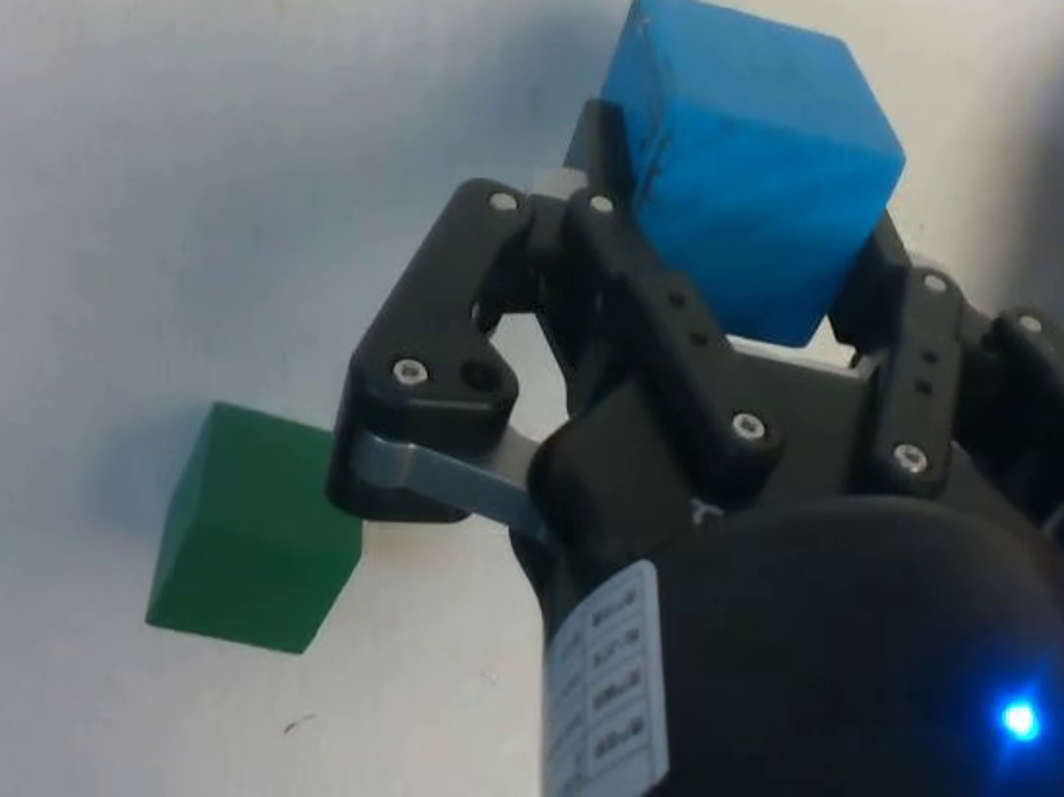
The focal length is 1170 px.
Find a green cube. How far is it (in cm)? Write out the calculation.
Location: (256, 563)
Endpoints: (237, 641), (292, 422)
Size in pixels = √((292 − 237)² + (641 − 422)²) = 226 px
Physical size ≈ 6.8 cm
Depth = focal length × physical size / size in pixels = 1170 × 6.8 / 226 = 35.2 cm
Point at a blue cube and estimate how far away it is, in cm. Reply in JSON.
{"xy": [767, 153], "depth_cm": 19.2}
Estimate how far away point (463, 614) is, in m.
0.45
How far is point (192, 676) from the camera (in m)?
0.45
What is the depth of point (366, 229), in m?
0.33
